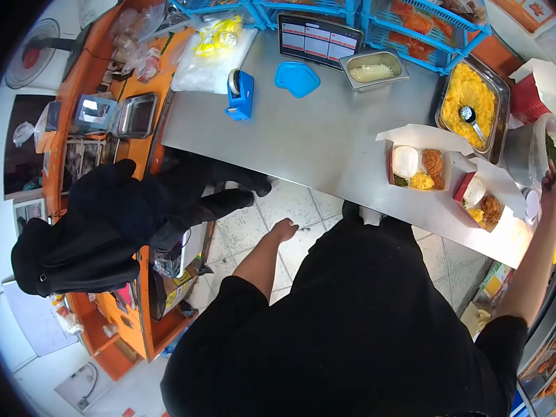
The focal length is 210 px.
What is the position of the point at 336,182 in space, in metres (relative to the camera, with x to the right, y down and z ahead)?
(0.169, -0.077, 0.607)

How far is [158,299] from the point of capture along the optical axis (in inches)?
55.76

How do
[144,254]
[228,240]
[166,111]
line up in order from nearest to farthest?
[166,111], [144,254], [228,240]

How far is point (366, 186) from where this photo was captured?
23.03 inches

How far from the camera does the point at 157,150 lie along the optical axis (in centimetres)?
84.6

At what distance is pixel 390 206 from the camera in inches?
22.54

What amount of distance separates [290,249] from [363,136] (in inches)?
46.30

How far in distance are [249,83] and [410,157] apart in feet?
1.772

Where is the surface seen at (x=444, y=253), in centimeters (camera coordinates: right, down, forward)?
(127.4, 34.3, 125.5)

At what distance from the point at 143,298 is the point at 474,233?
1.708m

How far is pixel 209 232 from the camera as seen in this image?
1754 mm

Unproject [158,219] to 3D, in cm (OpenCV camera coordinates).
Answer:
(-48.6, 4.1, 76.8)

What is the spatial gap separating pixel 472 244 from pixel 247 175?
123.2 centimetres

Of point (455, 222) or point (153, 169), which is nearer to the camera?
point (455, 222)

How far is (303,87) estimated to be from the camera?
0.588 metres

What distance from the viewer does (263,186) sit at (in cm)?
144.2

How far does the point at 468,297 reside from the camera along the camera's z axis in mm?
1169

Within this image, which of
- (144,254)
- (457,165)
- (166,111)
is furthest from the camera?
(144,254)

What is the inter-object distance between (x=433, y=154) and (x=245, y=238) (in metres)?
1.503

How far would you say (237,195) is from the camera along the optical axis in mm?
1436

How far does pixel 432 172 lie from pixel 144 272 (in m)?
1.434

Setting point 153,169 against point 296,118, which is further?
point 153,169
